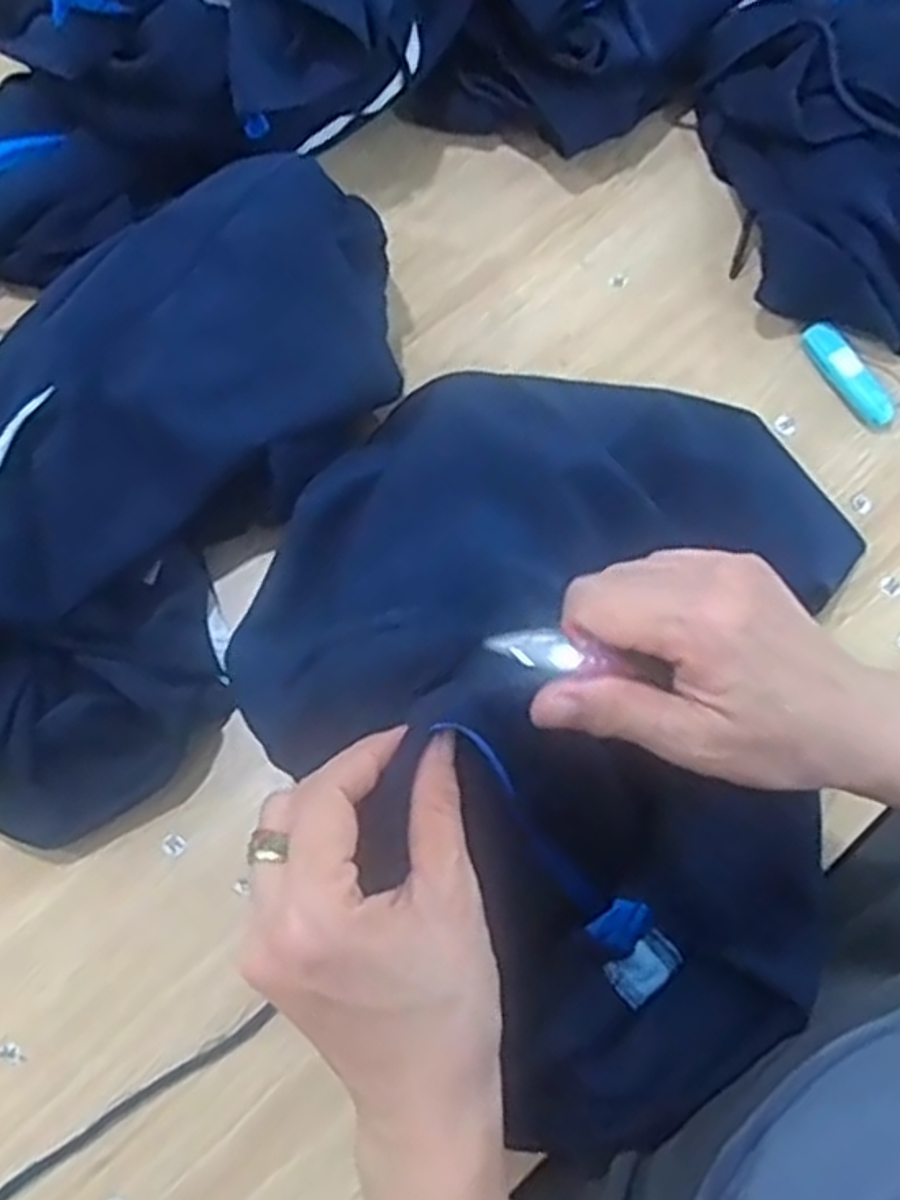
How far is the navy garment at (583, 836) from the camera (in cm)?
43.8
